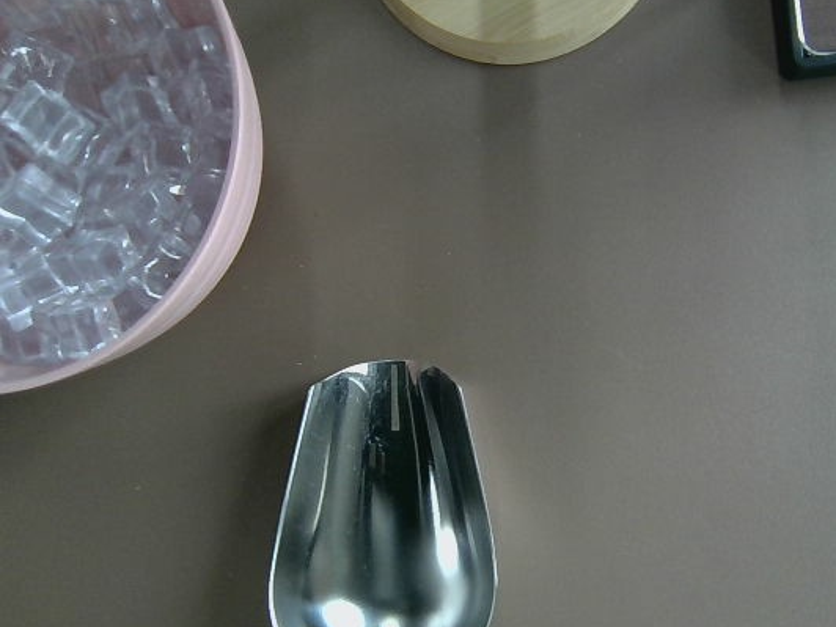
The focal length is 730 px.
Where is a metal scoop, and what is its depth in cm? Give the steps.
Location: (382, 580)
Opposite edges: (274, 553), (492, 553)
Size in the image = 492 − 274 = 218 px
Actual size ≈ 9.4 cm
Distance = focal length × actual size ÷ size in the image = 730 × 9.4 ÷ 218 = 31.5 cm
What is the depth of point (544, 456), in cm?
34.4
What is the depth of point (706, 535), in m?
0.340
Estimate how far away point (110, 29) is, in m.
0.306
